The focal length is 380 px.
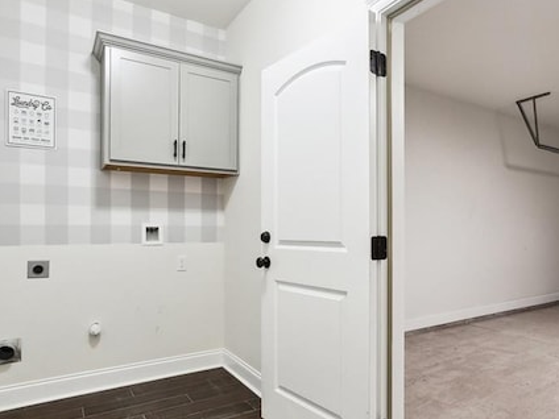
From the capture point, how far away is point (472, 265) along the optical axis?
14.6 feet

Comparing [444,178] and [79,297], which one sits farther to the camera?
[444,178]

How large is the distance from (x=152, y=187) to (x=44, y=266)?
2.76 feet

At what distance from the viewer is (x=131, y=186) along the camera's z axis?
271 cm

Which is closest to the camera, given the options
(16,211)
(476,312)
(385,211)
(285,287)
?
(385,211)

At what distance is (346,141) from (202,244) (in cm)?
165

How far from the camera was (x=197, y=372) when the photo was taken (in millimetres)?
2819

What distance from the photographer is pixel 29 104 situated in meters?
2.45

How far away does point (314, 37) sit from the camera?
209cm

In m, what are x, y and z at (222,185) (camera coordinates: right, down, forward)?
(-0.45, -0.18, 3.05)

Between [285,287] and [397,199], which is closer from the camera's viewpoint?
[397,199]

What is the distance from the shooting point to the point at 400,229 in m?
1.63

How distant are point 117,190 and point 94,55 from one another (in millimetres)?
889

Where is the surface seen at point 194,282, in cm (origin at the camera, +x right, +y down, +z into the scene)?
(-64, 56, 290)

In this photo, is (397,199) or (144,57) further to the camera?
(144,57)

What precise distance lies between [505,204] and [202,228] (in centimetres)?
398

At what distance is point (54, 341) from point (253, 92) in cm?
208

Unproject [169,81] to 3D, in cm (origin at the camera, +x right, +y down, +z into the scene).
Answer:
(-72, -83, 260)

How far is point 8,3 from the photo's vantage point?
244cm

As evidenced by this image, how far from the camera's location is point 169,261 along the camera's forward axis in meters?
2.81

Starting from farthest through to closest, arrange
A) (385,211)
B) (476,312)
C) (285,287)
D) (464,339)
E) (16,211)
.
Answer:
(476,312)
(464,339)
(16,211)
(285,287)
(385,211)

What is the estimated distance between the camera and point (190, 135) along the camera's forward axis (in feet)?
8.72

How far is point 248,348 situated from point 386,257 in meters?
1.43
